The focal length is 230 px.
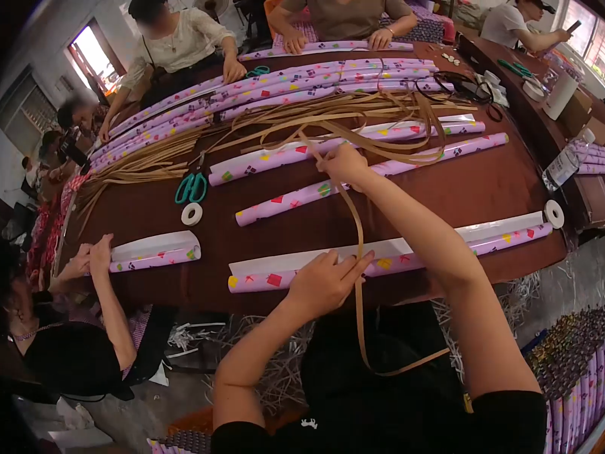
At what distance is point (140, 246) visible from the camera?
474 millimetres

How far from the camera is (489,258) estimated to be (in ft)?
1.071

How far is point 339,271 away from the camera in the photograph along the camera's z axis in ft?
1.116

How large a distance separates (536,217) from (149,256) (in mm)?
895

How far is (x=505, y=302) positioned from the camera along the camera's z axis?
84.9 cm

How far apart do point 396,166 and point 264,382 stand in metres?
1.107

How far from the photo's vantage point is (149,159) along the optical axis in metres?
0.612

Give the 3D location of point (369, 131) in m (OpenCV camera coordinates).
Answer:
(0.142, -0.210, 0.463)

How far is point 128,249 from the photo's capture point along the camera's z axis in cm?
48.7

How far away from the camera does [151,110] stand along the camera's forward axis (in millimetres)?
749

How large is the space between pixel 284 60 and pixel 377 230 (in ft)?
2.546

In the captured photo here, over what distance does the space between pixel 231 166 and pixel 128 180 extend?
42.6cm

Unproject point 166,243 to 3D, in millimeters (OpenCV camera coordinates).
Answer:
(-304, 35, 453)

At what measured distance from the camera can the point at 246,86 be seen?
1.888ft

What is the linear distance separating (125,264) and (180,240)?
0.205 metres

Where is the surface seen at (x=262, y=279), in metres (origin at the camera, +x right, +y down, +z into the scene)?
(-0.067, 0.088, 0.380)

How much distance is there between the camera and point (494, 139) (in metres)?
0.405

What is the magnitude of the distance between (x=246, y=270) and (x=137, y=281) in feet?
1.456
